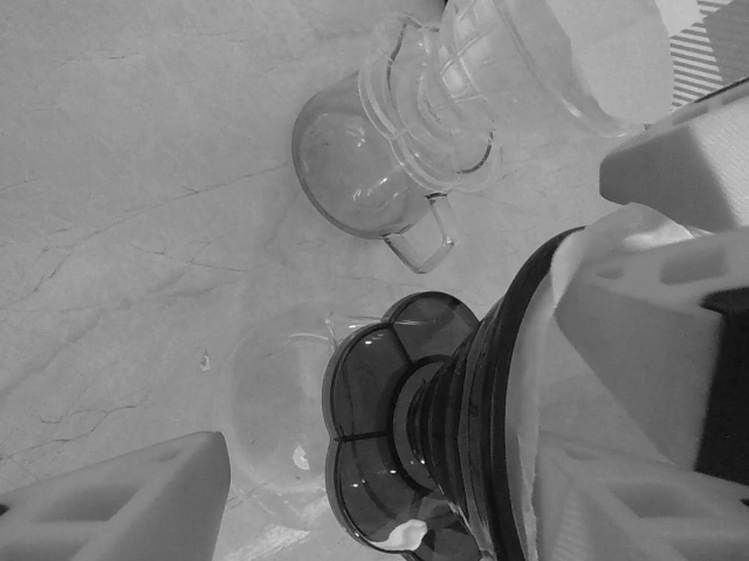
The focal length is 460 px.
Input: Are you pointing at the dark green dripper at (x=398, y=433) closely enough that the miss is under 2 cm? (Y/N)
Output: N
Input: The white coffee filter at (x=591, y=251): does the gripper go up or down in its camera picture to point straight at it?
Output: Up
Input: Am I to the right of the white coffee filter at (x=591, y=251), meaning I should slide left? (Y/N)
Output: N
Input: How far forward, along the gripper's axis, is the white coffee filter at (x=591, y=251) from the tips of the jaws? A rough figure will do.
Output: 3 cm
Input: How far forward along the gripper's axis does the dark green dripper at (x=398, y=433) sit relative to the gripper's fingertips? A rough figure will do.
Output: 5 cm
